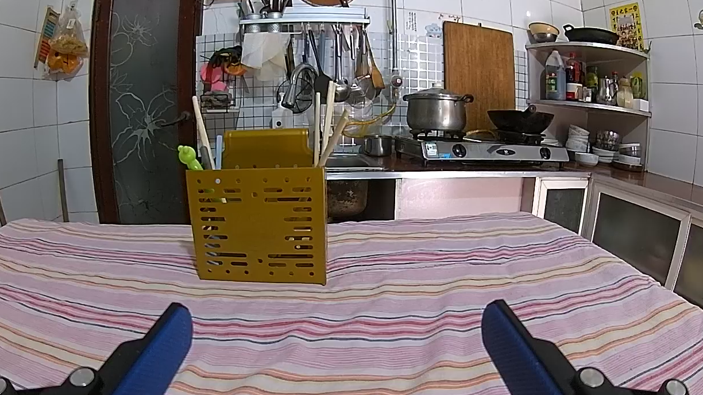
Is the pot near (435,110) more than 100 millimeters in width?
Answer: yes
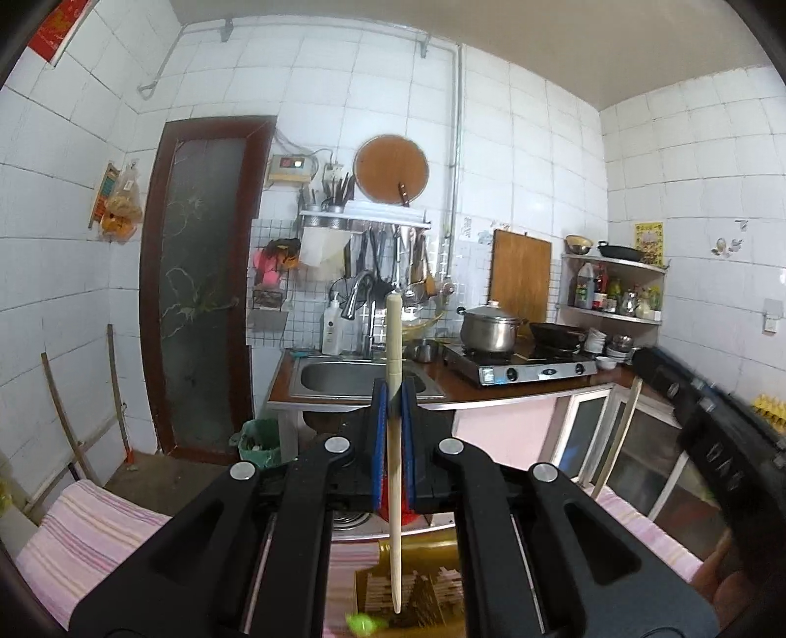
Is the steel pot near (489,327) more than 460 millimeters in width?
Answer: no
